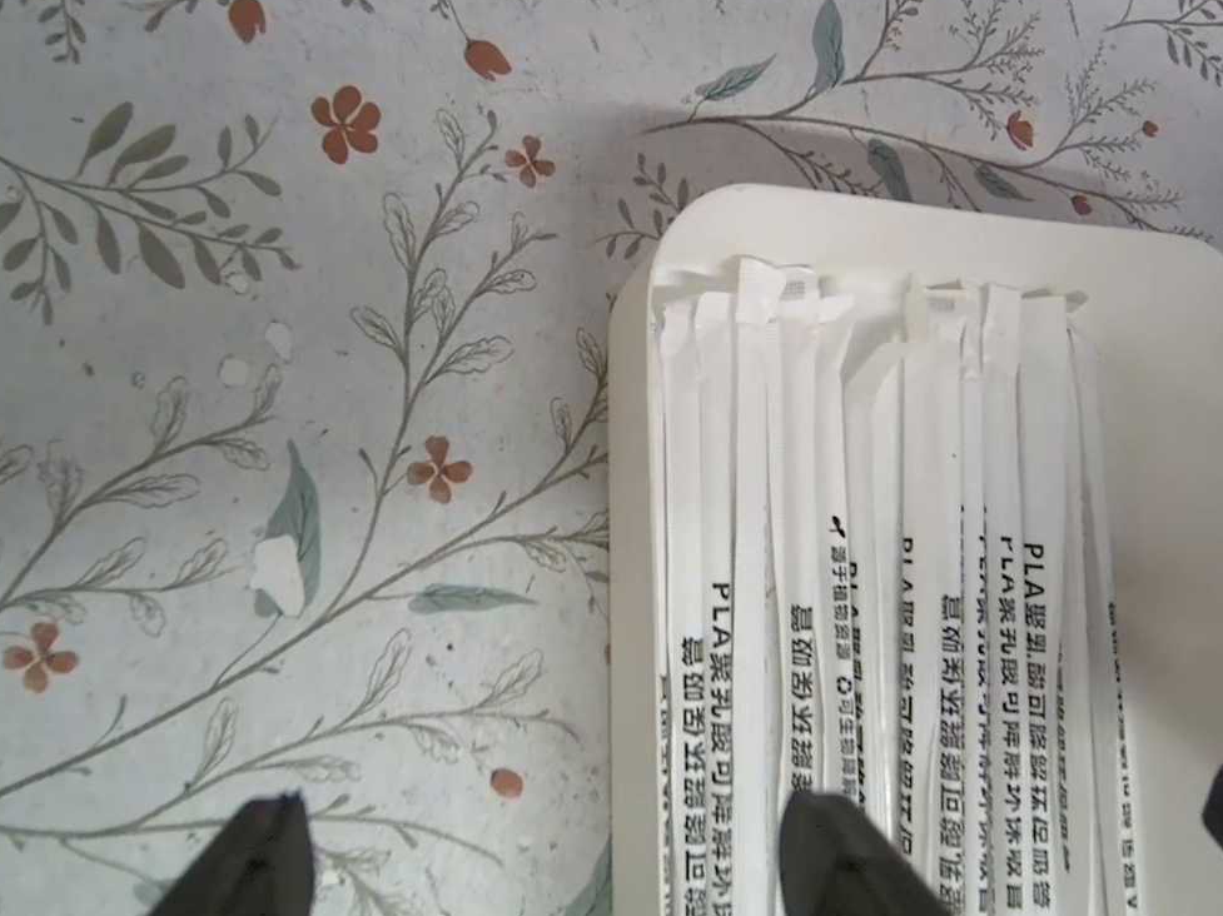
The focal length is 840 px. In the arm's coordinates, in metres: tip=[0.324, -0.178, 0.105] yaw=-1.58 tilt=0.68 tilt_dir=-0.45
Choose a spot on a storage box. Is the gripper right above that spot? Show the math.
Storage box: at (1181, 404)
Spot straight below the gripper: (438, 667)
Gap right in the image ≈ 0.210 m
Gap up in the image ≈ 0.058 m
Image right, in the arm's axes = (cos(yaw), sin(yaw)) = (cos(-1.58), sin(-1.58)) = (-0.009, -1.000)
Image up, in the arm's axes = (-sin(yaw), cos(yaw)) = (1.000, -0.009)
Move = gap right × image right + gap up × image up = 0.210 × (-0.009, -1.000) + 0.058 × (1.000, -0.009) = (0.056, -0.211) m
New position = tip + move = (0.324, -0.178) + (0.056, -0.211) = (0.380, -0.389) m
Distance to move = √(0.056² + (-0.211)²) = 0.218 m
Lined up (within 0.02 m)? 0.218 ≥ 0.02, so no
